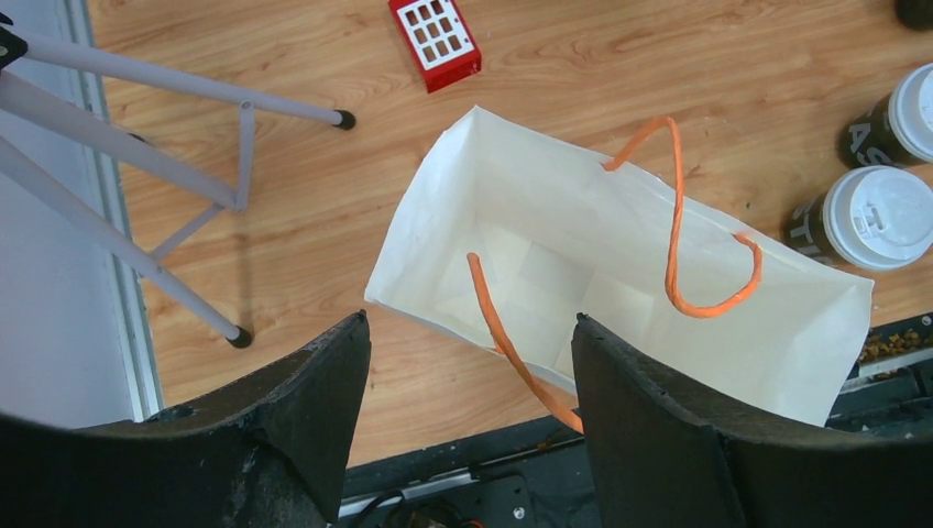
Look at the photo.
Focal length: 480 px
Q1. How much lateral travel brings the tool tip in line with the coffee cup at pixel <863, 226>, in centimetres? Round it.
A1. right 32

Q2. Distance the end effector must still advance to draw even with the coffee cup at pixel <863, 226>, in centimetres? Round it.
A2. 19

